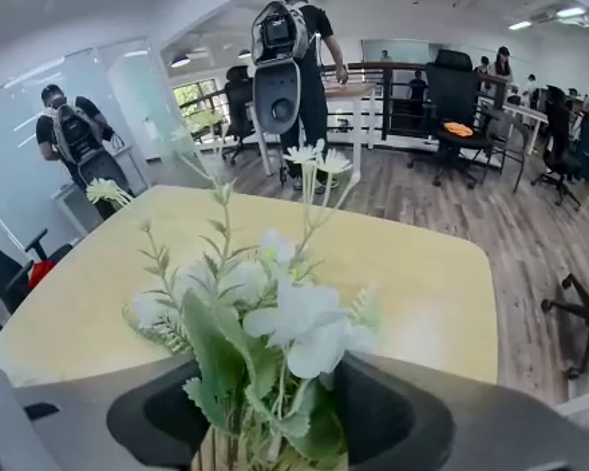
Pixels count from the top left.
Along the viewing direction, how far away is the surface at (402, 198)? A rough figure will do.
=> The camera is 1.6 meters from the surface at (402, 198).
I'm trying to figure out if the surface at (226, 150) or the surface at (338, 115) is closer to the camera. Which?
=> The surface at (338, 115), I think.
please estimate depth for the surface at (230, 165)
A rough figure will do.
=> 2.9 meters, roughly.
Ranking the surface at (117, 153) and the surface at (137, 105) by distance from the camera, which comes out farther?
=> The surface at (137, 105), I'd say.
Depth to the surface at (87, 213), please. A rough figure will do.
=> Depth: 2.2 meters.
